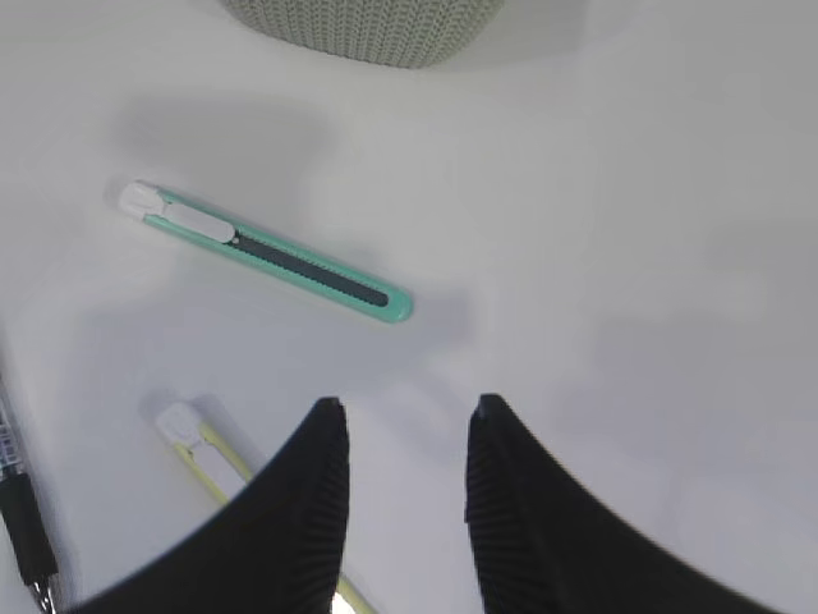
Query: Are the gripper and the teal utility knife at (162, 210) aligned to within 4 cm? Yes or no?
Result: No
